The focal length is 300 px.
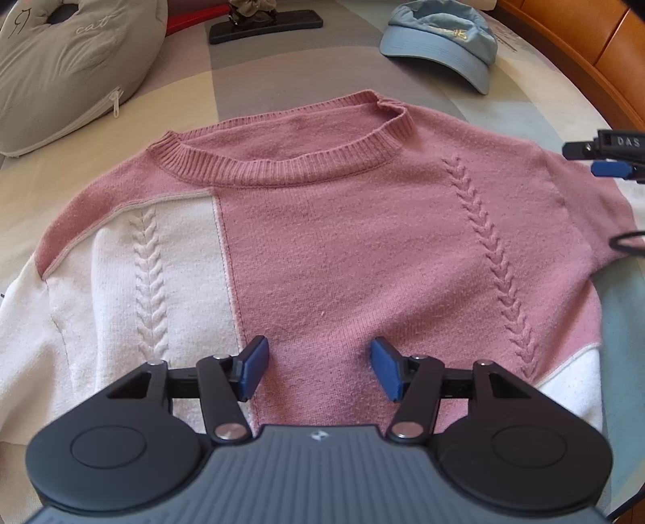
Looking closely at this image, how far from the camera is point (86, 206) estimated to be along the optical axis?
0.185 metres

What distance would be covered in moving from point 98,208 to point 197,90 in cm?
16.3

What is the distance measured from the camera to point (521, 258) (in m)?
0.190

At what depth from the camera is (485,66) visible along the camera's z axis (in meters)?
0.300

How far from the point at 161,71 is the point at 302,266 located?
0.325 m

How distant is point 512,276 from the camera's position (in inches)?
7.26

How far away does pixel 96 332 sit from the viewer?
0.501ft

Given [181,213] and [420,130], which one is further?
[420,130]

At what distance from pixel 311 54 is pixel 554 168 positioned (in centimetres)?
30.2

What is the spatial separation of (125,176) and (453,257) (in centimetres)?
25.5

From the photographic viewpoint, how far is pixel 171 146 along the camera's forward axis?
8.41 inches

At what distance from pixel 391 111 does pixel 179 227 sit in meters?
0.198

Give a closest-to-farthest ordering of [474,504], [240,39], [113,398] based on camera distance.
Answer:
1. [474,504]
2. [113,398]
3. [240,39]

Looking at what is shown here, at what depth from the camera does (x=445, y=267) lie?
183mm

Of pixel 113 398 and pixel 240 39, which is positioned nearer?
pixel 113 398

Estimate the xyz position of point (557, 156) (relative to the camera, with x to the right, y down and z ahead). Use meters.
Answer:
(0.273, -0.132, 0.244)

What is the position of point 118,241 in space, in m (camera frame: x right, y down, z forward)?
(-0.146, -0.022, 0.183)

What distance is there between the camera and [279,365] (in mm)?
160

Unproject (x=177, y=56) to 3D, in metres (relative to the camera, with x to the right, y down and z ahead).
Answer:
(-0.189, -0.289, 0.291)

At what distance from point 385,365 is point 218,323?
9.9 cm

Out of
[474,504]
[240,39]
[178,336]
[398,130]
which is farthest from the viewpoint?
[240,39]

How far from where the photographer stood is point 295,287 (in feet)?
0.583

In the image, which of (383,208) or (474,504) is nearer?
(474,504)
